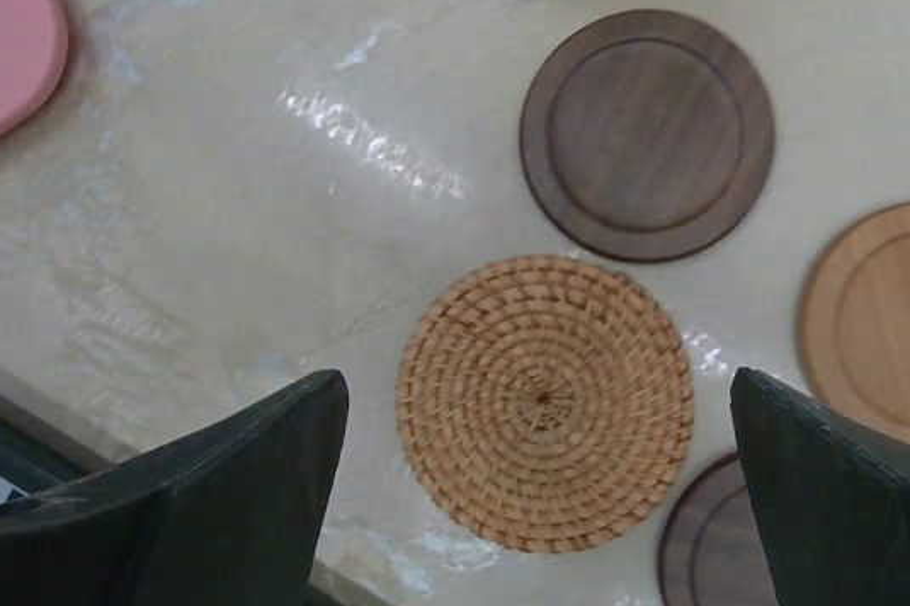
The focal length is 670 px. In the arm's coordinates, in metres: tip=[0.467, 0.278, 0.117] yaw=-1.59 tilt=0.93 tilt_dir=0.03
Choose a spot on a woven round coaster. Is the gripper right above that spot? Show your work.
Woven round coaster: pixel (548, 387)
Where the gripper would land: (555, 369)
Gap right in the image ≈ -0.003 m
Gap up in the image ≈ -0.007 m
Image right, in the arm's axes = (cos(yaw), sin(yaw)) = (cos(-1.59), sin(-1.59)) = (-0.019, -1.000)
Image up, in the arm's axes = (-sin(yaw), cos(yaw)) = (1.000, -0.019)
Move = gap right × image right + gap up × image up = -0.003 × (-0.019, -1.000) + (-0.007) × (1.000, -0.019) = (-0.007, 0.003) m
Goal = tip + move = (0.467, 0.278) + (-0.007, 0.003) = (0.460, 0.281) m
Length of the move = √((-0.007)² + 0.003²) = 0.008 m
Lined up (within 0.02 m)? 0.008 < 0.02, so yes
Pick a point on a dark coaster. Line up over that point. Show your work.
Dark coaster: pixel (645, 131)
Where the gripper would land: (555, 369)
Gap right in the image ≈ 0.031 m
Gap up in the image ≈ 0.084 m
Image right, in the arm's axes = (cos(yaw), sin(yaw)) = (cos(-1.59), sin(-1.59)) = (-0.019, -1.000)
Image up, in the arm's axes = (-sin(yaw), cos(yaw)) = (1.000, -0.019)
Move = gap right × image right + gap up × image up = 0.031 × (-0.019, -1.000) + 0.084 × (1.000, -0.019) = (0.083, -0.033) m
Goal = tip + move = (0.467, 0.278) + (0.083, -0.033) = (0.550, 0.245) m
Length of the move = √(0.083² + (-0.033)²) = 0.089 m
Lined up already (within 0.02 m)? 0.089 ≥ 0.02, so no
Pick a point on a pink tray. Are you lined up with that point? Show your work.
Pink tray: pixel (26, 21)
Where the gripper would land: (555, 369)
Gap right in the image ≈ -0.203 m
Gap up in the image ≈ 0.130 m
Image right, in the arm's axes = (cos(yaw), sin(yaw)) = (cos(-1.59), sin(-1.59)) = (-0.019, -1.000)
Image up, in the arm's axes = (-sin(yaw), cos(yaw)) = (1.000, -0.019)
Move = gap right × image right + gap up × image up = -0.203 × (-0.019, -1.000) + 0.130 × (1.000, -0.019) = (0.134, 0.201) m
Goal = tip + move = (0.467, 0.278) + (0.134, 0.201) = (0.601, 0.479) m
Length of the move = √(0.134² + 0.201²) = 0.242 m
Lined up (within 0.02 m)? 0.242 ≥ 0.02, so no
